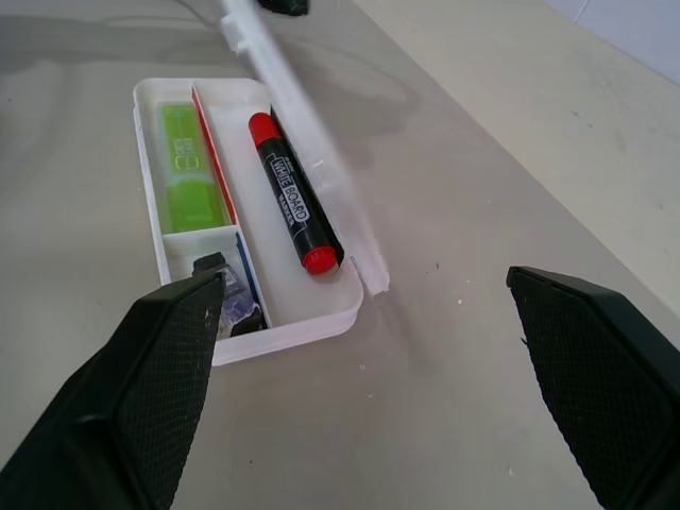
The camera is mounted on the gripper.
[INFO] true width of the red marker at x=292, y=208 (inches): 0.8
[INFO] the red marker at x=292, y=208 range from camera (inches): 8.9
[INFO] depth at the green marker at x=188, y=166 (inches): 9.3
